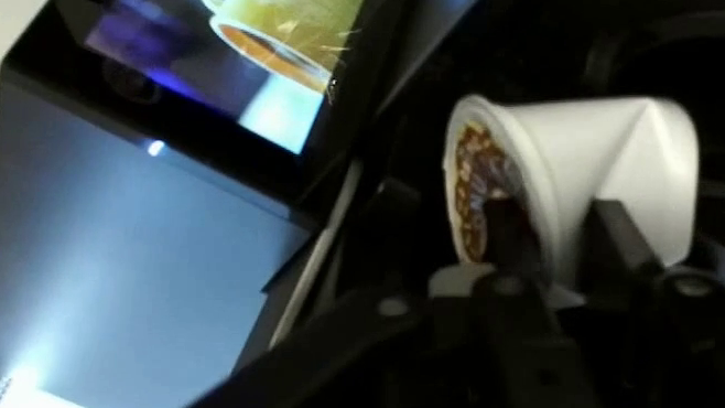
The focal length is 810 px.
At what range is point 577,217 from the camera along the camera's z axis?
15.9 centimetres

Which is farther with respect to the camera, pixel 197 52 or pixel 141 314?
pixel 141 314

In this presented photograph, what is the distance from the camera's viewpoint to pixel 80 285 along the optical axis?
0.862 ft

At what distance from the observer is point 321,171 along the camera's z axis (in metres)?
0.203

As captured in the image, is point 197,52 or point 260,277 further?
point 260,277

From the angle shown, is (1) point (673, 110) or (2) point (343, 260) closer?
(1) point (673, 110)

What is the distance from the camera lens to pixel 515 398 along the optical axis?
93 millimetres

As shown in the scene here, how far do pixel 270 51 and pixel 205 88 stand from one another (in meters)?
0.023

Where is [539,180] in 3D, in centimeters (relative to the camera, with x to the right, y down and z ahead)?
(3.5, -0.5, 15.8)

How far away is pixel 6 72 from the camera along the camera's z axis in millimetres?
181

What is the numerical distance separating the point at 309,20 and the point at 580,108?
8.8 cm

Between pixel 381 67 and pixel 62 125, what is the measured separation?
0.085 metres

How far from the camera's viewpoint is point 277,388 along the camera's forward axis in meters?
0.102

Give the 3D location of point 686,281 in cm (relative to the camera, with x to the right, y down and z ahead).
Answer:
(5.2, 1.2, 12.8)

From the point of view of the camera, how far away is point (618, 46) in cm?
17.4

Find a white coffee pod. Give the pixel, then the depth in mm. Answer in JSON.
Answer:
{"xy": [630, 148], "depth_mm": 162}

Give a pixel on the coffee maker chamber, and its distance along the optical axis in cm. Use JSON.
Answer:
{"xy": [718, 105], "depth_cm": 18.4}

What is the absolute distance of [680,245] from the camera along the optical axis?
0.164 metres
